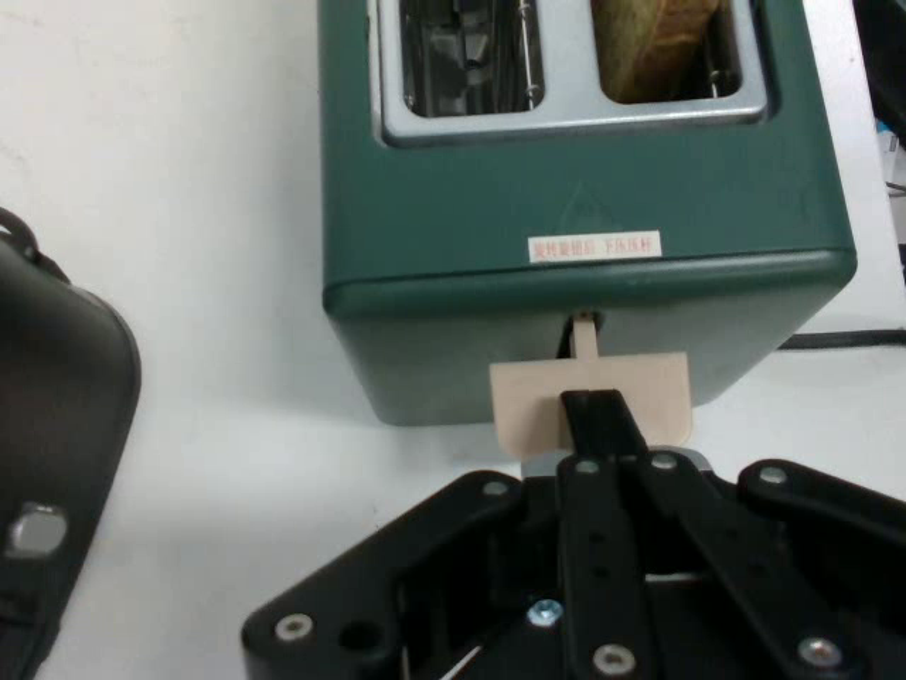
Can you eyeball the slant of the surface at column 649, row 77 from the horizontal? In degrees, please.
86°
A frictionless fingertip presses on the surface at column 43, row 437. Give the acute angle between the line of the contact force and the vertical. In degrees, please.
87°
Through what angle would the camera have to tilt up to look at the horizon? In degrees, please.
73°
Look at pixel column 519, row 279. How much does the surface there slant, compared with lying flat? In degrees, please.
29°
